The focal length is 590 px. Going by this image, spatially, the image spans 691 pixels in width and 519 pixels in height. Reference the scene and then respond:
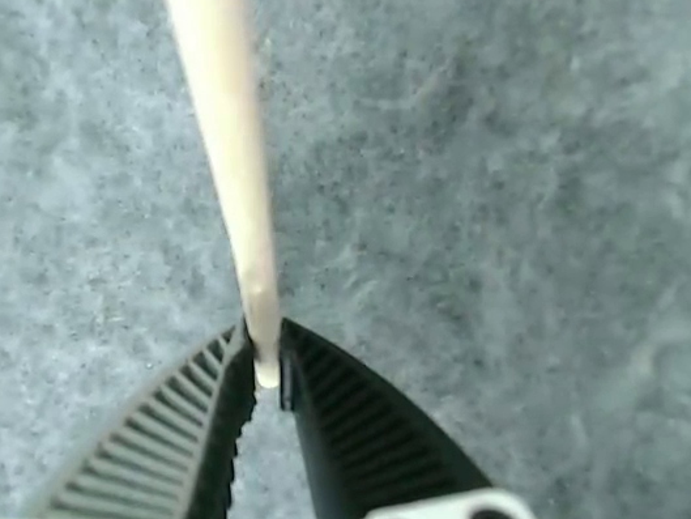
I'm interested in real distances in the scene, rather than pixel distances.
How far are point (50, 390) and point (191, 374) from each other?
5.1cm

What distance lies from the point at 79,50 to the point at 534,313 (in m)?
0.106

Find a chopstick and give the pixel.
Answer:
(218, 117)

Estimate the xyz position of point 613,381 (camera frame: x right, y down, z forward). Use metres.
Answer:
(0.058, 0.027, 0.135)

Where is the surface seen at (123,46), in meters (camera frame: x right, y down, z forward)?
(-0.043, -0.041, 0.112)

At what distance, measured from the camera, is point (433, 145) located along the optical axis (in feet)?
0.395

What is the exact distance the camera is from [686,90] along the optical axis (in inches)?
4.67

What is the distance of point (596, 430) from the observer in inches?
5.44

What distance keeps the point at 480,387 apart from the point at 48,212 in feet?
0.328

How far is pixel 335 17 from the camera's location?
11.2cm

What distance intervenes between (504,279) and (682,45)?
0.179 ft

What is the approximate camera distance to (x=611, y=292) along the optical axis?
128 mm

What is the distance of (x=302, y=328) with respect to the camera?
0.116m

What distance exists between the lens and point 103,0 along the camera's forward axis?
0.357ft

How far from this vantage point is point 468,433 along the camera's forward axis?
13.7cm
